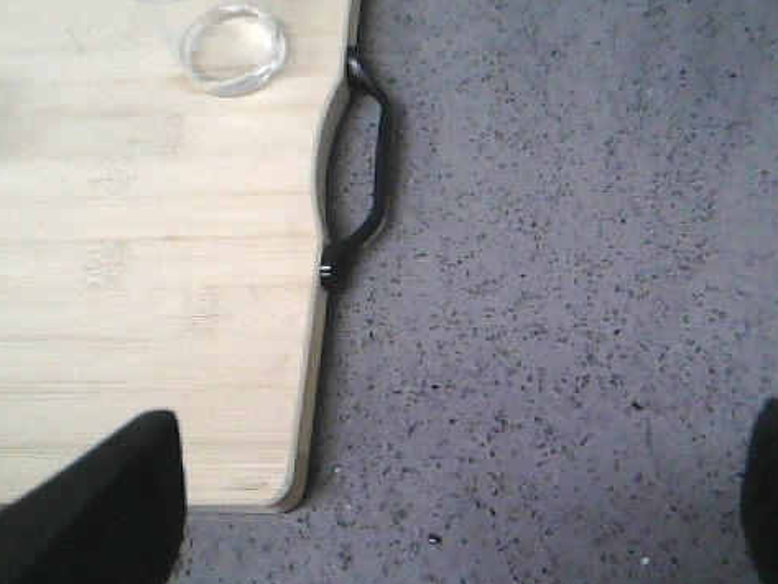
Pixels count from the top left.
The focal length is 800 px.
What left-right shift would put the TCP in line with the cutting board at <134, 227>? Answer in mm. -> Left: 132 millimeters
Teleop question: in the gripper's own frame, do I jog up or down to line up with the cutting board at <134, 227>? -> Down
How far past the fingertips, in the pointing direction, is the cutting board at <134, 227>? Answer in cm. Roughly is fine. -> Around 20 centimeters
